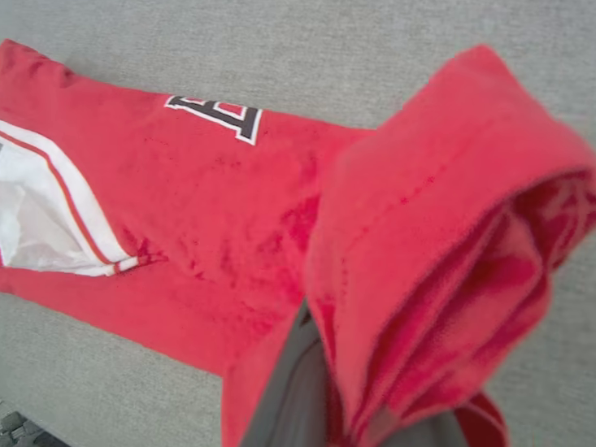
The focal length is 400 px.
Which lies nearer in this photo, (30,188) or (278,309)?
(278,309)

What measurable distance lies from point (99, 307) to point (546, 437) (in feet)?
0.800

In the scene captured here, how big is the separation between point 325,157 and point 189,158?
7.6 centimetres

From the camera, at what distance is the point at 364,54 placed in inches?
8.27

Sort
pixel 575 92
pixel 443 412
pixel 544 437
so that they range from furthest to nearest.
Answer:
1. pixel 575 92
2. pixel 544 437
3. pixel 443 412

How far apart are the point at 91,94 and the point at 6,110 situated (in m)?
0.075

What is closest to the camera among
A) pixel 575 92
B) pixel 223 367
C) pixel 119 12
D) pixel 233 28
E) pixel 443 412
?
pixel 443 412

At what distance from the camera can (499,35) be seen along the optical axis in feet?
0.601

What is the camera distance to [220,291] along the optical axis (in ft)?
0.689

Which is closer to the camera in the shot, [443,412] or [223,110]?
[443,412]

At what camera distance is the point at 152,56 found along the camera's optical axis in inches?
11.05

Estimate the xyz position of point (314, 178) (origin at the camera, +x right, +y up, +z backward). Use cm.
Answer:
(0.8, 2.2, -18.9)

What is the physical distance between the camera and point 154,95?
25.0cm

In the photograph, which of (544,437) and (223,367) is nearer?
(544,437)

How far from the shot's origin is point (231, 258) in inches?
7.91

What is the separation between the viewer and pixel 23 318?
11.23 inches

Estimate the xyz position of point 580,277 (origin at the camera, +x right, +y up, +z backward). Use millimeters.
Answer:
(113, -22, -145)

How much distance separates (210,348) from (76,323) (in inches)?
4.15

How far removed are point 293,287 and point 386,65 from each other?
122mm

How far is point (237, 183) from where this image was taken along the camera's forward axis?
0.206m

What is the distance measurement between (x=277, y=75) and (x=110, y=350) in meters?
0.188

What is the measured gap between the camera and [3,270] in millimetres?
287

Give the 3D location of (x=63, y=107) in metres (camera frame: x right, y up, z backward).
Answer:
(-0.145, 0.072, -0.267)
